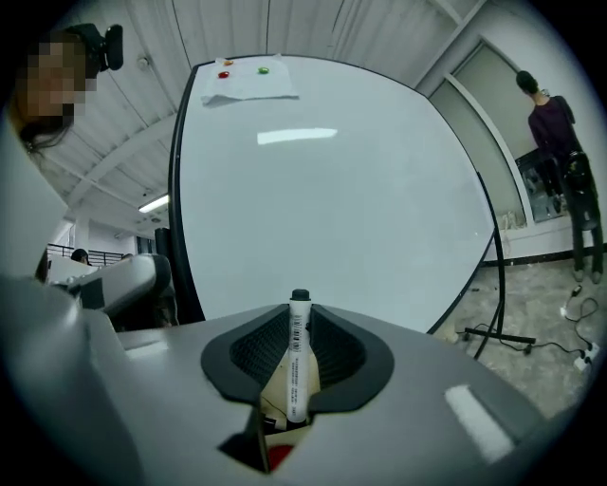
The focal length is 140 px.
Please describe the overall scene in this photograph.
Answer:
The photograph shows an indoor room seen through a wide-angle lens, with a large board on a dark-framed stand filling the centre. A gripper is visible in the foreground, and people are present at the left and right sides. The ceiling is pale and ribbed, and cables lie on the floor at the right.
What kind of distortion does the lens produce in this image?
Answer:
Strong fisheye distortion with dark corners.
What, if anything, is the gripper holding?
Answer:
The gripper is holding a white marker with a dark cap.
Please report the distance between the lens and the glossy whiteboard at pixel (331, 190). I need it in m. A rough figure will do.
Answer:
approx. 0.19 meters
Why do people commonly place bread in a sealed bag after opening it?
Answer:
A sealed bag slows the loss of moisture and helps keep the bread from becoming dry.
